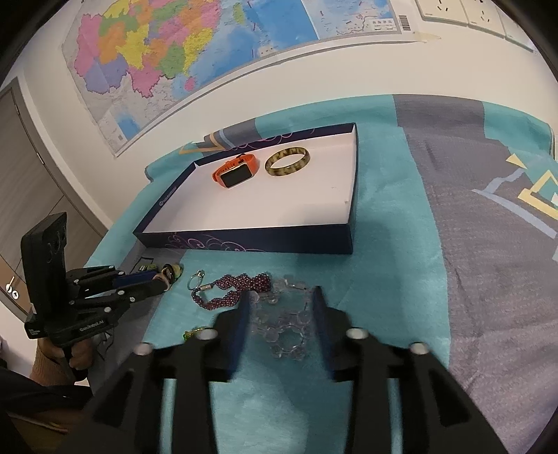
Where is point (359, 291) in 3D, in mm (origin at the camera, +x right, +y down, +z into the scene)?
(52, 33, 132)

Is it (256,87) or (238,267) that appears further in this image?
(256,87)

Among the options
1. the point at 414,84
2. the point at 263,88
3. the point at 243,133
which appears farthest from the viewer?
the point at 243,133

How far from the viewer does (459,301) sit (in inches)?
3.76

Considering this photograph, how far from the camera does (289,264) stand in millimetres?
168

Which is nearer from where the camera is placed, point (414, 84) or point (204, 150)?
point (414, 84)

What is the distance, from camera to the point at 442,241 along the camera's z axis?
12.6cm

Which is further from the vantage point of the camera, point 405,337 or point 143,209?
point 143,209

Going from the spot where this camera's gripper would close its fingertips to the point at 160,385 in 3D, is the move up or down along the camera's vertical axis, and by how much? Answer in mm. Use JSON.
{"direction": "down", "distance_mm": 18}

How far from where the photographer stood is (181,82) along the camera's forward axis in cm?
33.1

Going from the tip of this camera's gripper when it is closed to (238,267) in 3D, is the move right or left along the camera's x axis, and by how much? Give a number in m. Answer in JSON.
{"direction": "left", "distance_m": 0.038}

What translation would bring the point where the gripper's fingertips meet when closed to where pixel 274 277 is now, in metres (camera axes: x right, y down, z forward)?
(-0.005, -0.008, 0.036)

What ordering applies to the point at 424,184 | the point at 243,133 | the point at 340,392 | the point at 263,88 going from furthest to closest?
the point at 243,133 > the point at 263,88 > the point at 424,184 > the point at 340,392

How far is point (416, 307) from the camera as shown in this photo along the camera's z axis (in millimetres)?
108

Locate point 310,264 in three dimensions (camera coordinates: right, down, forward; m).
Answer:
(0.023, 0.017, 0.161)

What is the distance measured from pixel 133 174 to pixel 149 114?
321 millimetres

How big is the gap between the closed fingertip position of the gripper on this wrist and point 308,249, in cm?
5.0

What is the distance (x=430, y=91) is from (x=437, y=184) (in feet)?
0.701

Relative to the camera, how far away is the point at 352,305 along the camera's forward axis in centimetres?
12.8

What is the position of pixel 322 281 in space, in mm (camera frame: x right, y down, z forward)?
(30, 28, 148)

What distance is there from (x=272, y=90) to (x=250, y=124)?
0.265ft

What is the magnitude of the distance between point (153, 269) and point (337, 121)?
13.77 inches

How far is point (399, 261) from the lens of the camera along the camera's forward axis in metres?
0.133

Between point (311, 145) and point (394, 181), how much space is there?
0.453 ft

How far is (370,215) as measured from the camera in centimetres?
17.0

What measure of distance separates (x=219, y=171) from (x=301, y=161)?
134 mm

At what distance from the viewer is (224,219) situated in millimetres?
244
